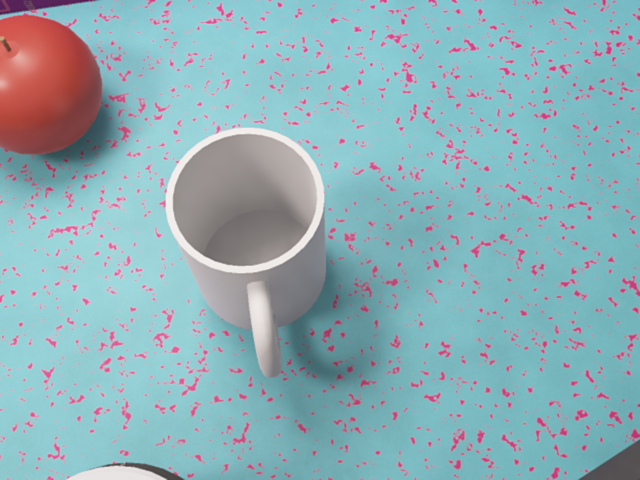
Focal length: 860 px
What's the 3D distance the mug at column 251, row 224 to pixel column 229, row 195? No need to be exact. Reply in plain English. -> The 3D distance between the mug at column 251, row 224 and pixel column 229, row 195 comes to 3 centimeters.
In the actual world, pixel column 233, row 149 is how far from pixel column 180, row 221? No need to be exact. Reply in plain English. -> The 3D distance between pixel column 233, row 149 and pixel column 180, row 221 comes to 4 centimeters.
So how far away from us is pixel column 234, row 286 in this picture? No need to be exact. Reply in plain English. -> From where the picture was taken, pixel column 234, row 286 is about 39 centimeters away.
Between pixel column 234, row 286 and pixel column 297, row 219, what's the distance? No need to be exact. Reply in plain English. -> A string stretched from pixel column 234, row 286 to pixel column 297, row 219 would measure 9 centimeters.
